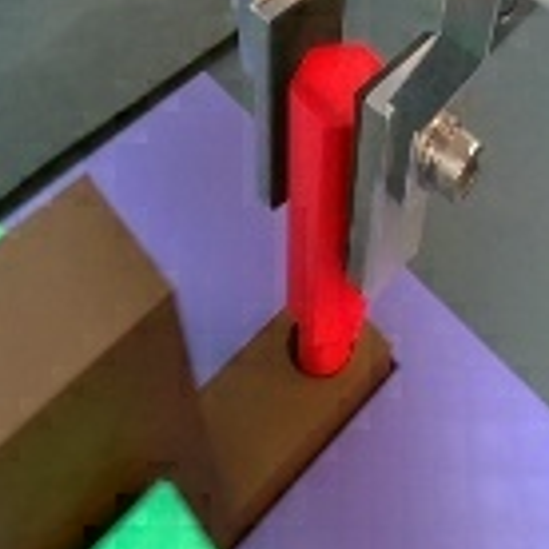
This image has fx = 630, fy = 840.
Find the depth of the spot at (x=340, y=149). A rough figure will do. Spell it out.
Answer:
five inches
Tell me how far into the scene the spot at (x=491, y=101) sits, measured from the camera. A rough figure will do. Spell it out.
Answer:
thirteen inches
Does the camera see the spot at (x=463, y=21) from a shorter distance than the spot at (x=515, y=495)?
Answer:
yes
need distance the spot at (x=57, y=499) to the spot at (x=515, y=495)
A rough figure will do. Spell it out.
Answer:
five inches
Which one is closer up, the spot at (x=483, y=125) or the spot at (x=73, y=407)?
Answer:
the spot at (x=73, y=407)
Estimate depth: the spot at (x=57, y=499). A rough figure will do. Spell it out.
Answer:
four inches
